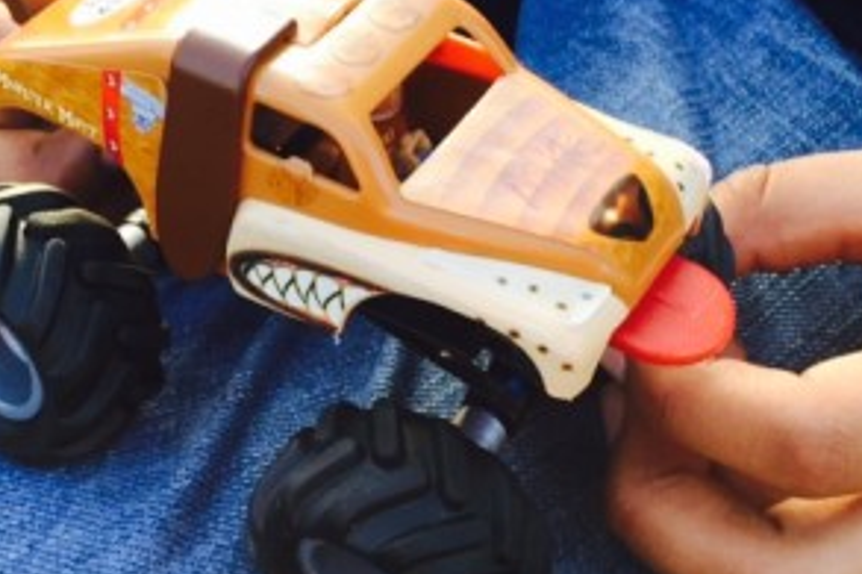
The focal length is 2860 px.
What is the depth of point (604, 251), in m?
0.52
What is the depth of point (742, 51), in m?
0.67
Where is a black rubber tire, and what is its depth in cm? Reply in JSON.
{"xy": [401, 546], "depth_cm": 53.3}
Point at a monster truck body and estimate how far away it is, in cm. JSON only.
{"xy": [313, 133], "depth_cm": 54.9}
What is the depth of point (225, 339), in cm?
66.5
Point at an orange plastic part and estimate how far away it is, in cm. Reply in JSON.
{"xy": [678, 319], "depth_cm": 52.3}
